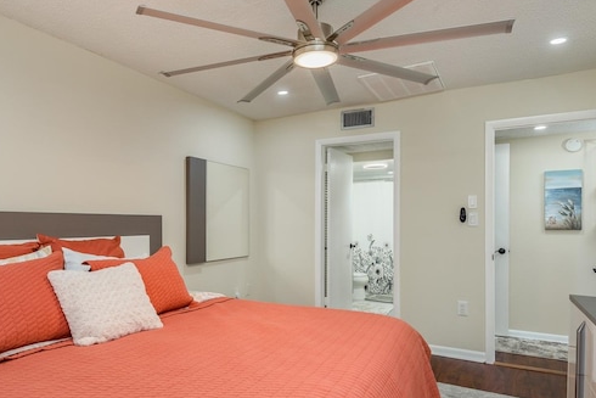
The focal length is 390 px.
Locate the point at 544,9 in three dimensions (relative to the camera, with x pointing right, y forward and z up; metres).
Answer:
(1.36, 2.36, 1.05)

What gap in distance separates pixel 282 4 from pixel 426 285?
2769 mm

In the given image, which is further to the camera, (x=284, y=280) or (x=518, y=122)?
(x=284, y=280)

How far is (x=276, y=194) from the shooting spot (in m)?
4.53

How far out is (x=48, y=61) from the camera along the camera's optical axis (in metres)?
2.43

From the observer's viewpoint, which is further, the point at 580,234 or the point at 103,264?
the point at 580,234

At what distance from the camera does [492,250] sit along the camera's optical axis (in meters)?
3.57

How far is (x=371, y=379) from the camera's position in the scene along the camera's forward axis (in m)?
1.42

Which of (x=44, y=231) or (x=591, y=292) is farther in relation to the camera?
(x=591, y=292)

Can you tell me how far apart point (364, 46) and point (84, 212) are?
2.08m

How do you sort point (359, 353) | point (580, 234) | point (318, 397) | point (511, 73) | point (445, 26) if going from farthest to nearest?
point (580, 234) > point (511, 73) > point (445, 26) > point (359, 353) > point (318, 397)

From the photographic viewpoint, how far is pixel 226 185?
4.06 metres

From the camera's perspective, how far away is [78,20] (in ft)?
7.50

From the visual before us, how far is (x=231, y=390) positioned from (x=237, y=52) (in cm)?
227

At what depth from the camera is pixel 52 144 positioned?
96.1 inches

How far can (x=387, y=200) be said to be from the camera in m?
6.46

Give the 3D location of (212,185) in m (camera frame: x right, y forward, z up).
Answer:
(-0.86, 3.83, 0.13)

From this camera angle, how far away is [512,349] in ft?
13.1

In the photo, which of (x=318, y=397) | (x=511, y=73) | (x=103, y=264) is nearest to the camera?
(x=318, y=397)

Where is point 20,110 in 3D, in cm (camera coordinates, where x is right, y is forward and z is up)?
(-168, 226, 54)

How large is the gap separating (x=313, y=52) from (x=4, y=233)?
197 cm

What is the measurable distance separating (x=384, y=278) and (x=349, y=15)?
4785mm

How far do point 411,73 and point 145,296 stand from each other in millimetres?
1823
